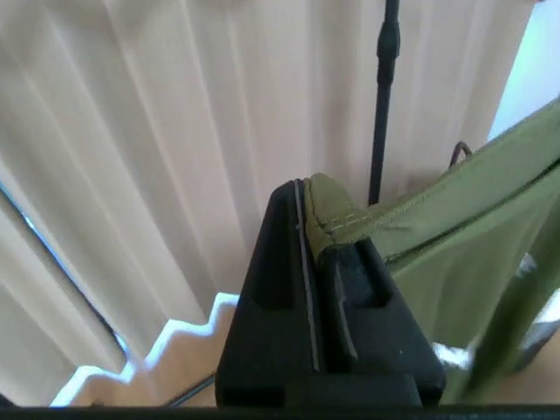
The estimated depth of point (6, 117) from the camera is 59 cm.
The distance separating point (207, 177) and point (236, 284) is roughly 42 cm.
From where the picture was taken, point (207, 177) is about 86 cm away.
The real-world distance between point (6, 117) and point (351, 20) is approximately 67 cm.
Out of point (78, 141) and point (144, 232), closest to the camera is point (78, 141).
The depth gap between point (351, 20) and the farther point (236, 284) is 36 cm.
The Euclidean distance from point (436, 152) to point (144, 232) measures 96 cm.
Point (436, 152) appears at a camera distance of 127 cm.
